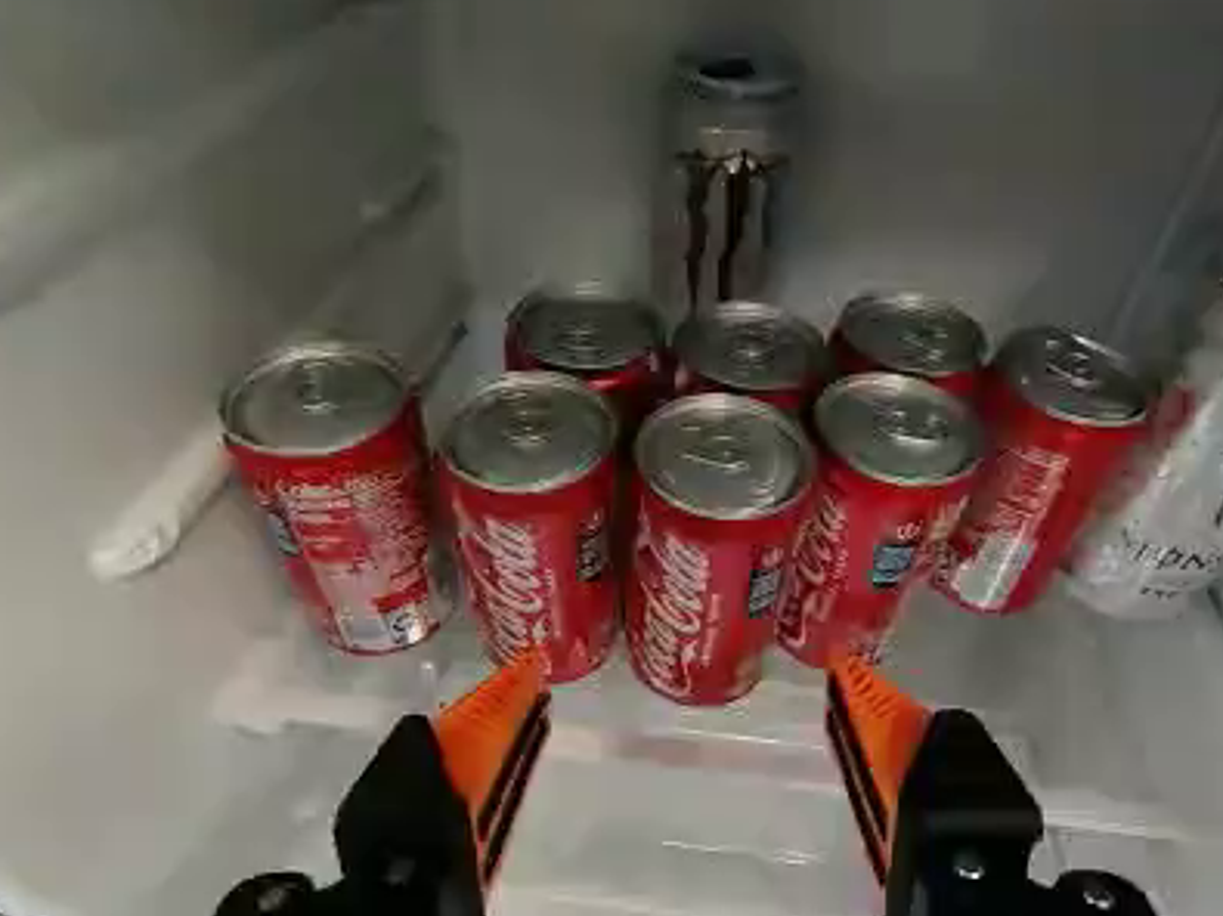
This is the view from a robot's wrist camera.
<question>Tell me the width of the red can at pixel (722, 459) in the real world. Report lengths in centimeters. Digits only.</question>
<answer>4.4</answer>
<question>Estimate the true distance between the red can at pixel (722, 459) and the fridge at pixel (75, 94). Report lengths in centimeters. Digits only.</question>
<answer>18.2</answer>
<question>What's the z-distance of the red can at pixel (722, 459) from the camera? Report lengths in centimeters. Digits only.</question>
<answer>21.8</answer>
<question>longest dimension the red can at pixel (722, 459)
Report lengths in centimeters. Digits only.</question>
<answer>10.8</answer>
